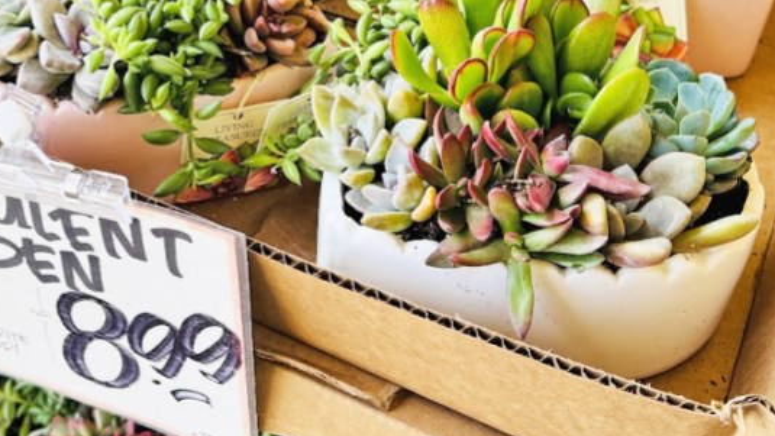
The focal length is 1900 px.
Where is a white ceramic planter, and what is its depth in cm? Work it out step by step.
Location: (565, 302)
Edge pixels: (322, 262), (722, 315)
Span in the image = √((722 − 322)² + (315 − 262)²) = 403 px
Physical span ≈ 14.3 cm
Depth = focal length × physical span / span in the image = 1900 × 14.3 / 403 = 67.4 cm
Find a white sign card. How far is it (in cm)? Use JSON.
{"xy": [44, 286], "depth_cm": 72.4}
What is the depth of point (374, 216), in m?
0.667
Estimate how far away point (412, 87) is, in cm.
68.0
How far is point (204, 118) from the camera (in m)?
0.714
